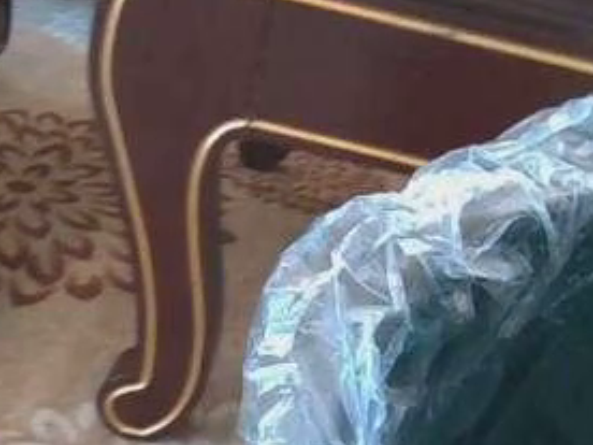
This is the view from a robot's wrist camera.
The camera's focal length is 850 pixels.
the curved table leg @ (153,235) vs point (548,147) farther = The curved table leg @ (153,235)
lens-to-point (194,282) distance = 26.6 in
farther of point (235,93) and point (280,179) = Point (280,179)
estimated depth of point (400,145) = 23.9 in
